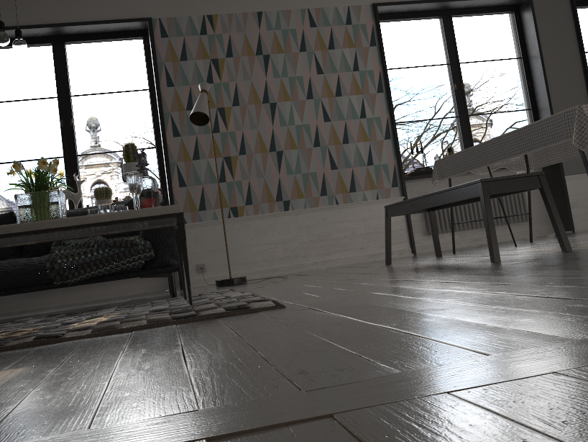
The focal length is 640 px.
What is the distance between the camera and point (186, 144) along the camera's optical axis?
6.04m

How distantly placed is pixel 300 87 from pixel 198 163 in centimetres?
129

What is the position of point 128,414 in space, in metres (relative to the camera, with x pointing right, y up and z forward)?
(-0.25, -0.29, 0.97)

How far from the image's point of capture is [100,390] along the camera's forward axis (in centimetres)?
122

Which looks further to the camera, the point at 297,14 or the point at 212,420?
the point at 297,14

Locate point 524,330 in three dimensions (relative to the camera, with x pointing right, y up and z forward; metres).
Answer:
(0.44, -0.21, 1.24)

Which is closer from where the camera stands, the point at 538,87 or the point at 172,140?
the point at 172,140

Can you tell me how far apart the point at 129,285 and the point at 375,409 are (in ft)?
18.3

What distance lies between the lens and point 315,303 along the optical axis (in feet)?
7.92

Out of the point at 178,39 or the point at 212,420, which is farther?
the point at 178,39

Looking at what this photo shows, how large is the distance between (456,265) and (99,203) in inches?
140

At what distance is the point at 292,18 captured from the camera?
6.36m

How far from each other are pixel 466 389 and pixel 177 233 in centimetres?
303

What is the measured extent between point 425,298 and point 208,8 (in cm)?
489

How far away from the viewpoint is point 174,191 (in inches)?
236

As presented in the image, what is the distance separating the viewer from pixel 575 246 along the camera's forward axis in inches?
157

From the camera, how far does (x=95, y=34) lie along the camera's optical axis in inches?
242

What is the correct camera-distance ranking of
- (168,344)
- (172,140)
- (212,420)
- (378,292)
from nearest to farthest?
(212,420) → (168,344) → (378,292) → (172,140)

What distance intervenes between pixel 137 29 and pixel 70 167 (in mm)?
1519

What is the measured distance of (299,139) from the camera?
247 inches

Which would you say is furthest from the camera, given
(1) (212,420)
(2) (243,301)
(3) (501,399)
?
(2) (243,301)

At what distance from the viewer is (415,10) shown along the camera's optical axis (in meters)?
6.81

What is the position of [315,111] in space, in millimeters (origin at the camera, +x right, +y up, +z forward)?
(212, 1091, 6333)
